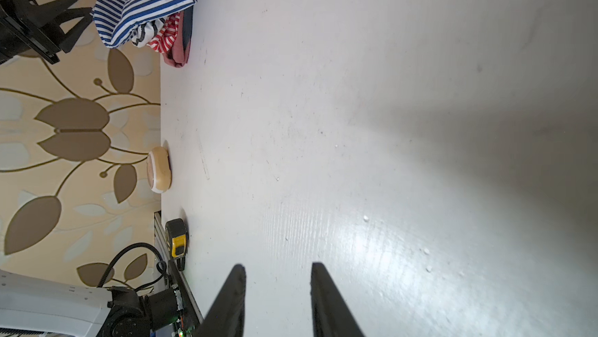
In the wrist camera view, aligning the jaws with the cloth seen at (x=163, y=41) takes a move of eighteen centimetres left and seven centimetres up.
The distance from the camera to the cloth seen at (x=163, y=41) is thirty-seven centimetres.
